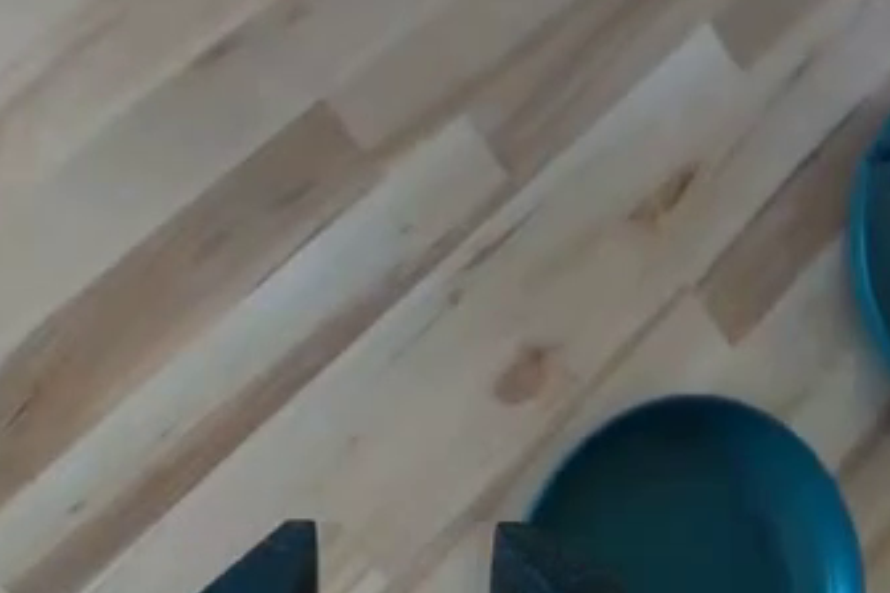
How far is it from the fingertips to the round dark plate at (692, 499) (mm)? Reply in plain English. 345 millimetres away.
